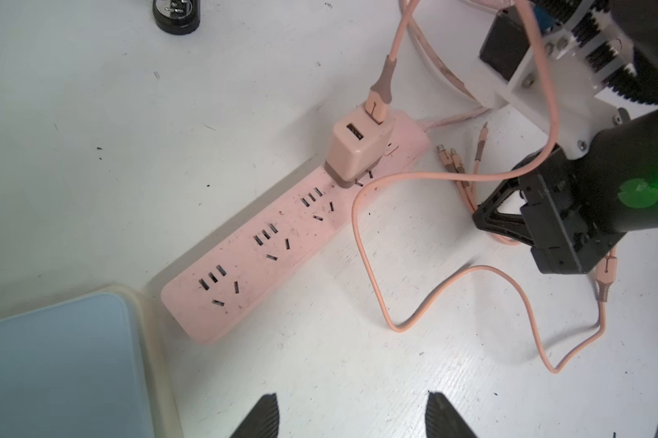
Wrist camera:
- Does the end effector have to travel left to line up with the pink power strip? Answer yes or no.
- yes
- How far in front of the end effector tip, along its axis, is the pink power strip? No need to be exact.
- 89 mm
